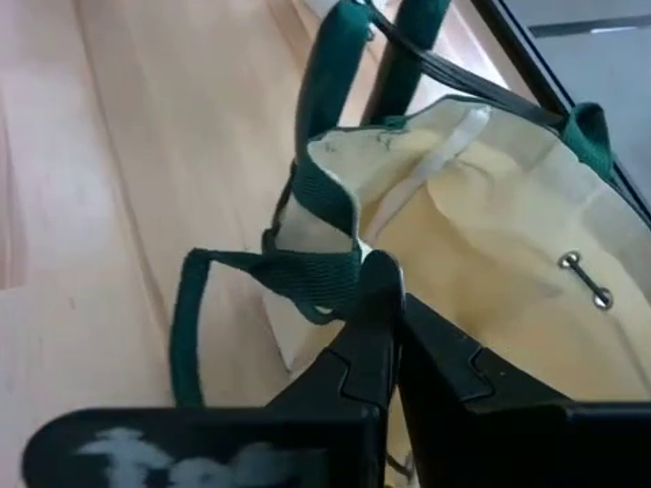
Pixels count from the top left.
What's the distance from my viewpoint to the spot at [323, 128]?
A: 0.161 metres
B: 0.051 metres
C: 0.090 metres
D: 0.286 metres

A

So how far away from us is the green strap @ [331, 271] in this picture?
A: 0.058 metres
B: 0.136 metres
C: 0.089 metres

B

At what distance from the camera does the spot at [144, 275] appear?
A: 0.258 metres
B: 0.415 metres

A

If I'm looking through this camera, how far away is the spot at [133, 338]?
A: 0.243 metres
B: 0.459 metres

A

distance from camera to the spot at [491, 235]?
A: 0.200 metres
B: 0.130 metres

A

